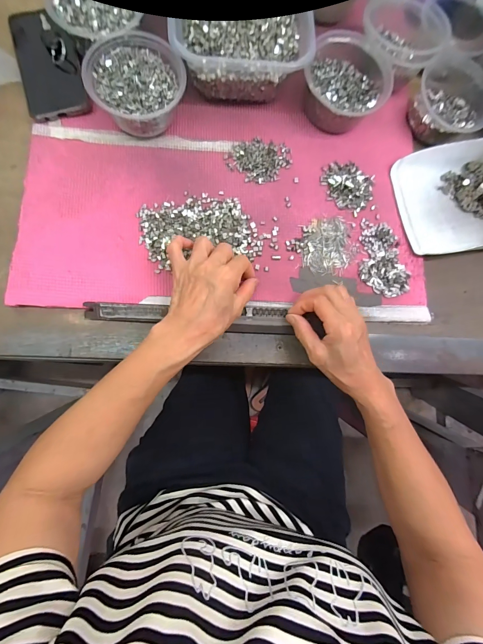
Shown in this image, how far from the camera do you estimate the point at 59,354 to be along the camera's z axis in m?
0.362

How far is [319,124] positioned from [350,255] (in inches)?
7.52

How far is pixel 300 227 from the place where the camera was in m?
0.409

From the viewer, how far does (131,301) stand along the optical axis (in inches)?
14.60

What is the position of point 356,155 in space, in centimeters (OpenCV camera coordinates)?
(16.4, -23.8, 43.9)

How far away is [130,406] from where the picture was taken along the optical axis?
0.299 meters

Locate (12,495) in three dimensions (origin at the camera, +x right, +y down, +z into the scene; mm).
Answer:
(-203, 154, 271)

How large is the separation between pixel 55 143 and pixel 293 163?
31.3 centimetres

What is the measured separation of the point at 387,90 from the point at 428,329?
12.50 inches

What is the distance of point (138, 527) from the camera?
402 mm

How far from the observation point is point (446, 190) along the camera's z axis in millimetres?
446

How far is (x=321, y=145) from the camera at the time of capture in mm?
432

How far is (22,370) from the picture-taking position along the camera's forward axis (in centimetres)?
96.4

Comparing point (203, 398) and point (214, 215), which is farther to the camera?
point (203, 398)

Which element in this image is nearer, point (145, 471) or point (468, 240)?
point (468, 240)

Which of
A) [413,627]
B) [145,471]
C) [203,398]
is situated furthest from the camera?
[203,398]

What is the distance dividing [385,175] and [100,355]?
1.493 ft

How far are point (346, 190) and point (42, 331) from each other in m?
0.426

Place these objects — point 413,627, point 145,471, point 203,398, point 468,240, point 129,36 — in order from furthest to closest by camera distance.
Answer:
point 203,398 > point 145,471 > point 468,240 > point 129,36 > point 413,627

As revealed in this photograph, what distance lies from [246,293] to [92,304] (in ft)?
0.597

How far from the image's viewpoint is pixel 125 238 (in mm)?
382

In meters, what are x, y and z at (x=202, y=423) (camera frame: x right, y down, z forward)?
(-0.070, 0.182, 0.551)

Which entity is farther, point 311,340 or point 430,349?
point 430,349
